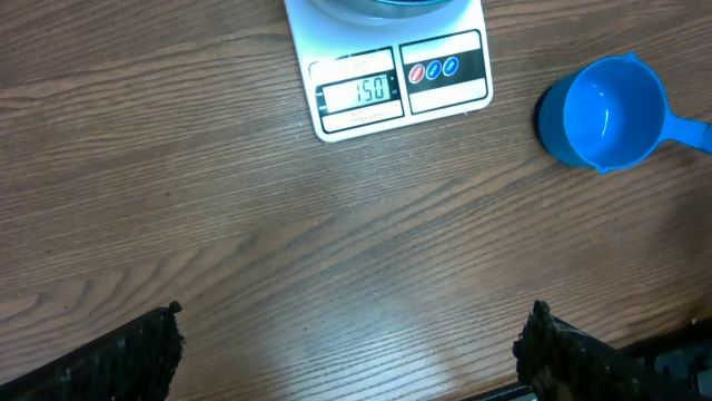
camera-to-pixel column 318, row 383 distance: 328 millimeters
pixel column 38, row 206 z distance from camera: 291 millimeters
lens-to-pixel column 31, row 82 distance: 282 millimeters
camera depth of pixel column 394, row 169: 316 millimeters
